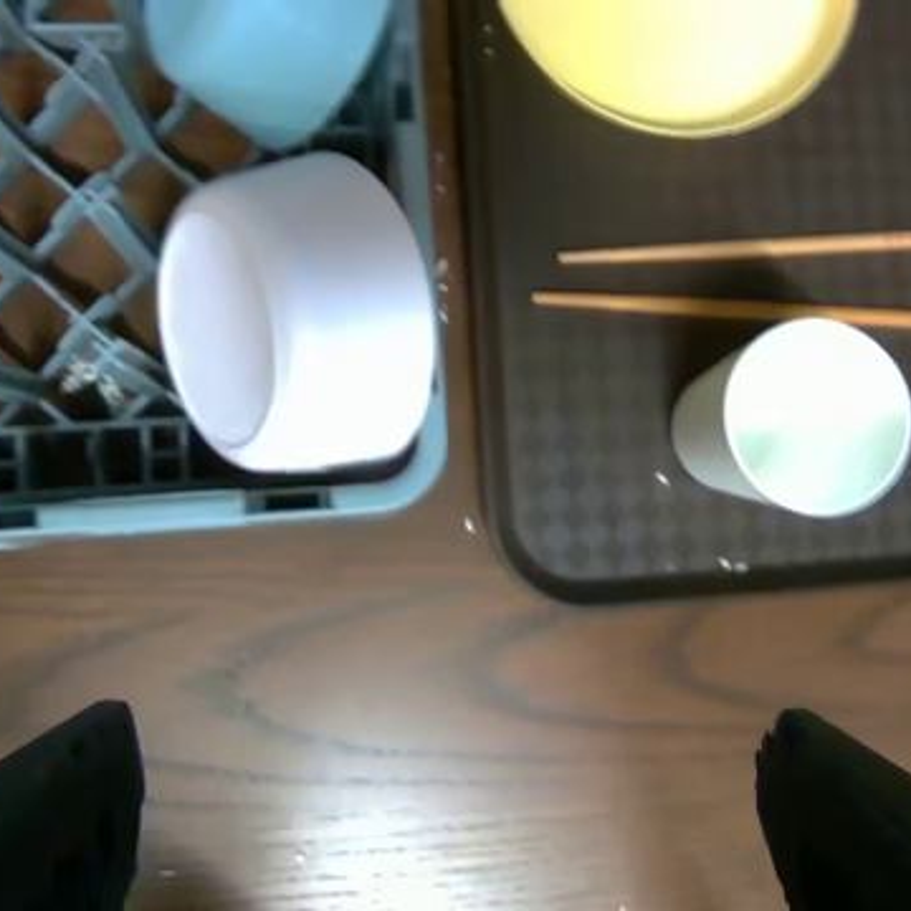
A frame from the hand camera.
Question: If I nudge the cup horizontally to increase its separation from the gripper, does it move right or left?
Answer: right

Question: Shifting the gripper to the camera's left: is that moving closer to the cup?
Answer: no

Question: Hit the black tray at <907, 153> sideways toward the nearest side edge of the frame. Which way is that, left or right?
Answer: right

